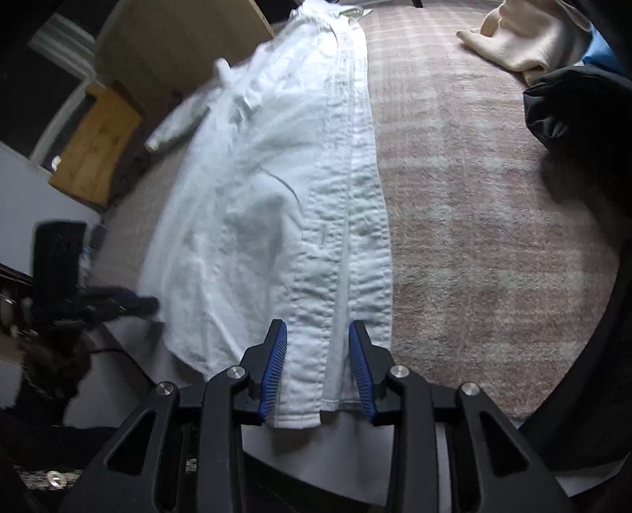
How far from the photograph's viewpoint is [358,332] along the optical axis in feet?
0.353

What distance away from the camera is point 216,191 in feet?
0.675

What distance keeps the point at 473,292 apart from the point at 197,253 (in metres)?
0.197

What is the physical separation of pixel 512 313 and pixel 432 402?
0.071m

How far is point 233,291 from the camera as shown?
15.9 cm

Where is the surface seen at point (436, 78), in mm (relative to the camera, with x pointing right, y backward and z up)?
(107, -149, 163)

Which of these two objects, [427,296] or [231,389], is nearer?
[231,389]

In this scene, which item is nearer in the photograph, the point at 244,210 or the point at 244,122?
the point at 244,210

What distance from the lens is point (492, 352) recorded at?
9.0cm

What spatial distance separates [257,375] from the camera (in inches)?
3.10

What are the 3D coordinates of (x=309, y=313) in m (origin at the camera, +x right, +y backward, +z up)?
(-0.004, -0.124, -0.026)

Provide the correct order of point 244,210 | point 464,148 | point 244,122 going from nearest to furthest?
point 464,148
point 244,210
point 244,122

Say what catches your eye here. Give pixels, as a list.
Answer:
- wooden box (95,146)

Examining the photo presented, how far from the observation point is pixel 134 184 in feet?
1.447

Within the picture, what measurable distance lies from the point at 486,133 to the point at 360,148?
0.094 m

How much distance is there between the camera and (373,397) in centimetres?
7.1

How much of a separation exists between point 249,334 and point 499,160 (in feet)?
0.634

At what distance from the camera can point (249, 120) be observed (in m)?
0.227
